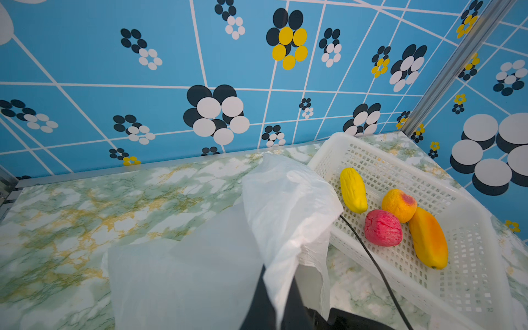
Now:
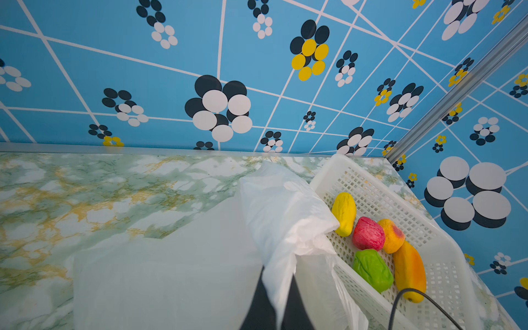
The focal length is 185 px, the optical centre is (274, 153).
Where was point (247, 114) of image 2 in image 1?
[241, 114]
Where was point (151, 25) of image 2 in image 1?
[136, 52]
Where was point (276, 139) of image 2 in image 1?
[277, 133]
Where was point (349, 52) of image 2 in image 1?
[330, 29]
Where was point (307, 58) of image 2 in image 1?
[286, 46]
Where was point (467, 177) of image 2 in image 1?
[497, 135]
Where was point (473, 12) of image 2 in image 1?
out of view
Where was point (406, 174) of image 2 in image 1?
[427, 144]
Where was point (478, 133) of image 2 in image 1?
[502, 82]
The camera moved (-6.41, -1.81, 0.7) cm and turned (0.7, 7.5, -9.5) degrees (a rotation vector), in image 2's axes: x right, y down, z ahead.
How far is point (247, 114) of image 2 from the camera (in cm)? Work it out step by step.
Match in image 1: (241, 114)
Lens distortion: small
Corrected for the turn = (241, 114) rotated by (-0.7, -7.5, 9.5) degrees = (223, 108)
Shift in x = 223 - 247 = -24 px
Pixels from centre = 223 - 274 = -51 px
Depth = (focal length * move right - pixels from centre * move ahead) / shift = (185 * (-6.41) - (-51) * 0.7) / (-24) = (-1185.85 - (-35.7)) / (-24) = -1150.15 / (-24) = 47.9 cm
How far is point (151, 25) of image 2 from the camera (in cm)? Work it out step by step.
Match in image 1: (136, 52)
Lens distortion: small, but non-square pixels can throw off triangulation
Depth ~ 30.0 cm
